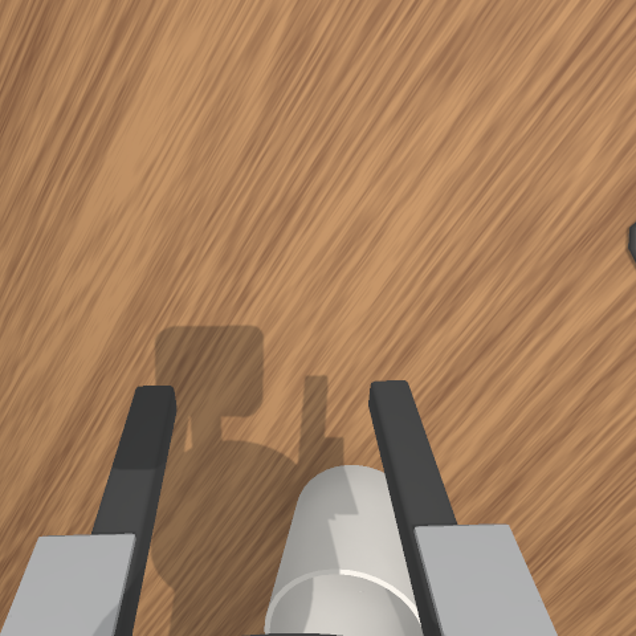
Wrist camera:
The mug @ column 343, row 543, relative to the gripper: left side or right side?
Pretty sure it's right.
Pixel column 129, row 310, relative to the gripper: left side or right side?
Pretty sure it's left.
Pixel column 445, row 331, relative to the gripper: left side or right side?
Pretty sure it's right.
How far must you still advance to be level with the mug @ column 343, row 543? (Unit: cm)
Looks like 3.8 centimeters.
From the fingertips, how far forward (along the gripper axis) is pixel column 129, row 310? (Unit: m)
0.186 meters more.
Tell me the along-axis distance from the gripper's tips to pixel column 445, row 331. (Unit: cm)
14.1 centimeters.
